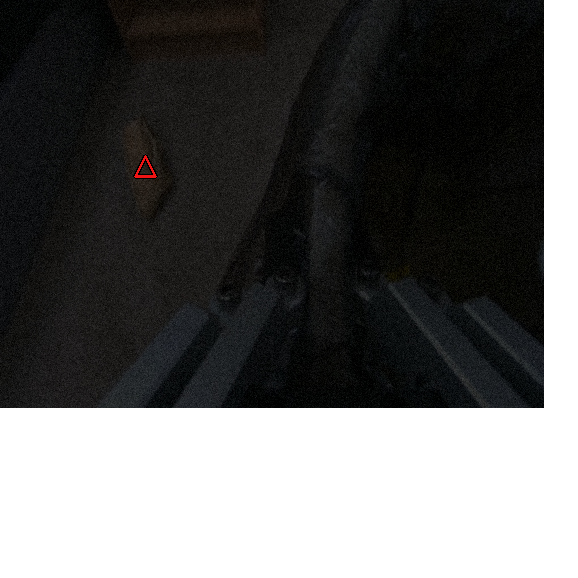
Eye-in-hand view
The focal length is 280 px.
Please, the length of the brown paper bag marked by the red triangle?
7.3 inches

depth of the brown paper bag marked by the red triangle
23.3 inches

